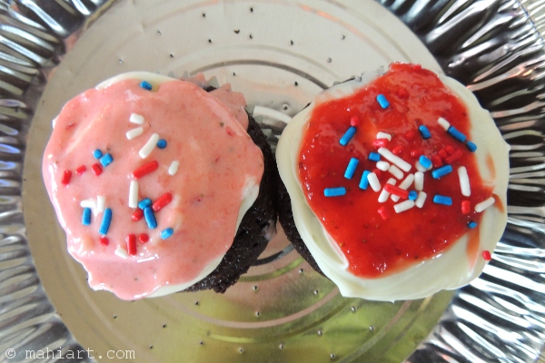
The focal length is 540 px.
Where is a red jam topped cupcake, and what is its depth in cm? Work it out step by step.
Position in the image: (399, 181)
Edges: (370, 82), (430, 292)
Span in the image = sqrt((430 - 370)^2 + (292 - 82)^2) = 218 px
Physical span: about 5.8 cm
Distance from the camera = focal length * physical span / span in the image = 540 * 5.8 / 218 = 14.4 cm
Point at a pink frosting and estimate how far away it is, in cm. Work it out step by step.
Position in the image: (190, 186)
Edges: (92, 286), (201, 90)
Span in the image = sqrt((201 - 92)^2 + (286 - 90)^2) = 224 px
Physical span: about 5.8 cm
Distance from the camera = focal length * physical span / span in the image = 540 * 5.8 / 224 = 14.0 cm
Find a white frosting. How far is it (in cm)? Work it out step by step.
Position in the image: (423, 270)
Edges: (292, 205), (505, 216)
Span in the image = sqrt((505 - 292)^2 + (216 - 205)^2) = 213 px
Physical span: about 5.8 cm
Distance from the camera = focal length * physical span / span in the image = 540 * 5.8 / 213 = 14.7 cm
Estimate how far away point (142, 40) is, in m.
0.196
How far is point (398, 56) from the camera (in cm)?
19.5
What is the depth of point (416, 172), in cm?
14.2
